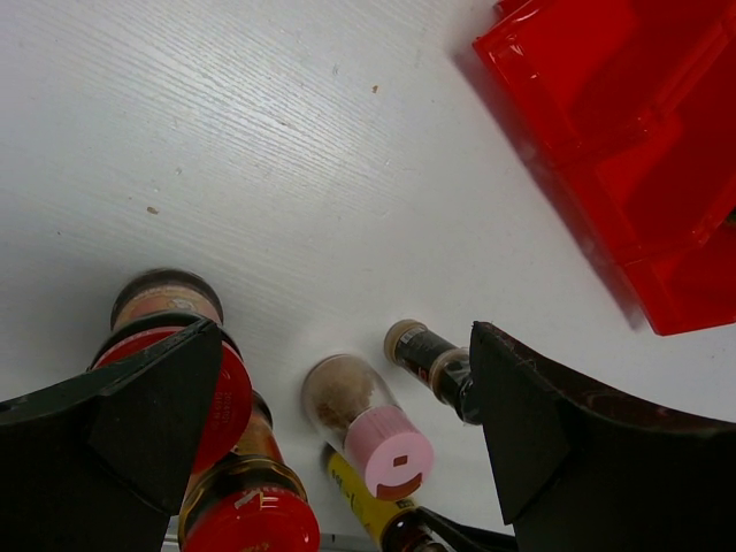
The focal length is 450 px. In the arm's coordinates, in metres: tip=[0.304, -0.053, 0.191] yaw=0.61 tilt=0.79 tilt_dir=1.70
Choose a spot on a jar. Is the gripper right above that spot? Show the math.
Jar: pixel (351, 407)
Going straight down, the gripper lands at: (242, 255)
Error right in the picture ≈ 0.055 m
Error up in the picture ≈ -0.096 m
Picture right, in the arm's axes = (cos(yaw), sin(yaw)) = (cos(0.61), sin(0.61)) = (0.820, 0.573)
Picture up, in the arm's axes = (-sin(yaw), cos(yaw)) = (-0.573, 0.820)
Move = error right · picture right + error up · picture up = 0.055 · (0.820, 0.573) + (-0.096) · (-0.573, 0.820) = (0.100, -0.047) m
Goal = tip + move = (0.304, -0.053) + (0.100, -0.047) = (0.404, -0.100) m
Distance to move = √(0.100² + (-0.047)²) = 0.110 m
Lined up (within 0.02 m)? 0.110 ≥ 0.02, so no
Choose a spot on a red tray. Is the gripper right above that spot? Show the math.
Red tray: pixel (622, 85)
Going straight down, the gripper lands at: (242, 255)
Error right in the picture ≈ 0.292 m
Error up in the picture ≈ 0.126 m
Picture right, in the arm's axes = (cos(yaw), sin(yaw)) = (cos(0.61), sin(0.61)) = (0.820, 0.573)
Picture up, in the arm's axes = (-sin(yaw), cos(yaw)) = (-0.573, 0.820)
Move = error right · picture right + error up · picture up = 0.292 · (0.820, 0.573) + 0.126 · (-0.573, 0.820) = (0.167, 0.271) m
Goal = tip + move = (0.304, -0.053) + (0.167, 0.271) = (0.471, 0.218) m
Distance to move = √(0.167² + 0.271²) = 0.318 m
Lined up (within 0.02 m)? 0.318 ≥ 0.02, so no
